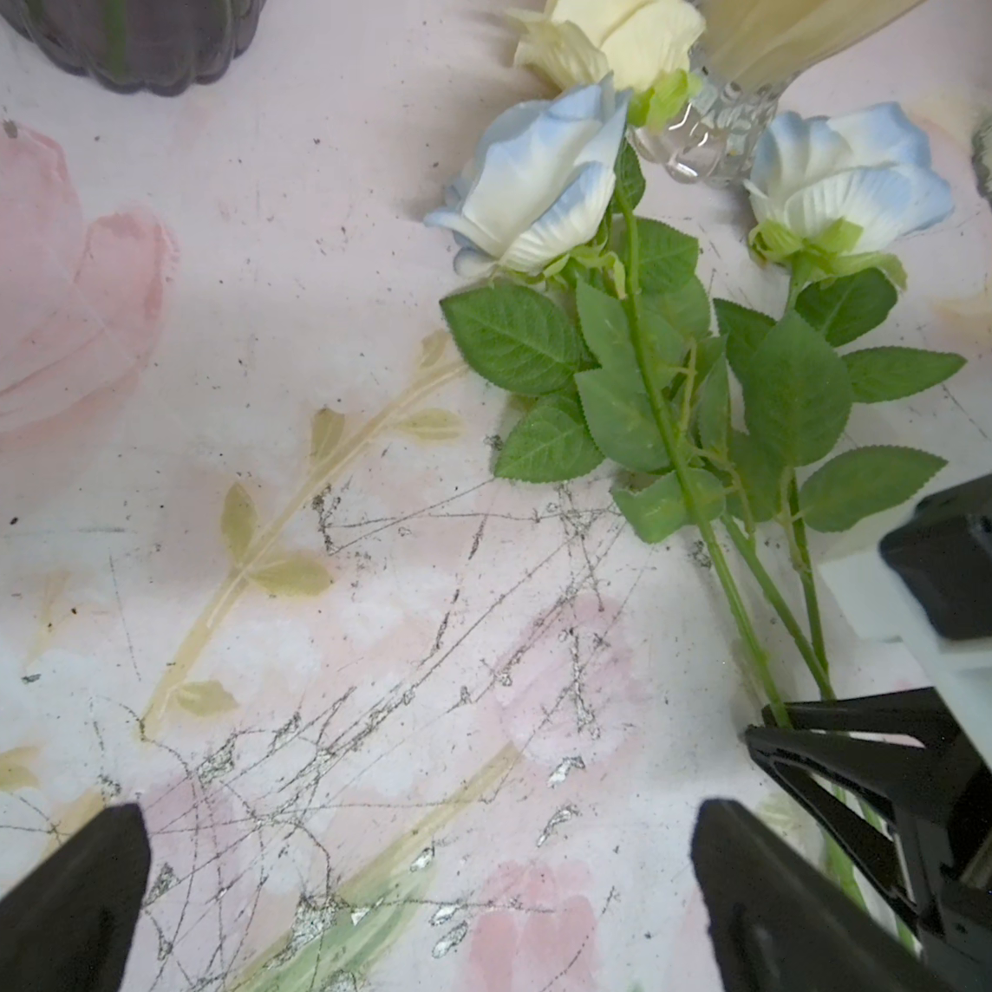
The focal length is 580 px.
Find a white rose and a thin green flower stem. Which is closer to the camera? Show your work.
White rose: pixel (538, 182), depth ~ 20.5 cm
Thin green flower stem: pixel (630, 297), depth ~ 24.9 cm
Depths: 20.5 < 24.9
Closer to the camera: white rose
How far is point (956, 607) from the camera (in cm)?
15.1
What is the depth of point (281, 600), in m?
0.216
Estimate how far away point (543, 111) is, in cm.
20.0
